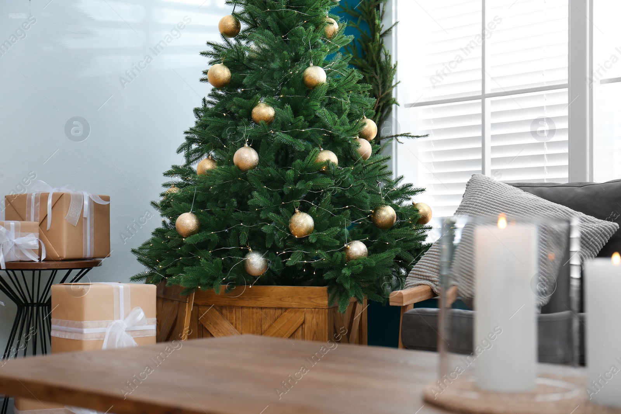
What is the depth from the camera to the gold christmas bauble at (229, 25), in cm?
221.9
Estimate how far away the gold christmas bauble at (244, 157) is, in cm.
188.9
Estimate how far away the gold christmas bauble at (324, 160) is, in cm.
189.2
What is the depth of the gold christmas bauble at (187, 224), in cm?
189.5
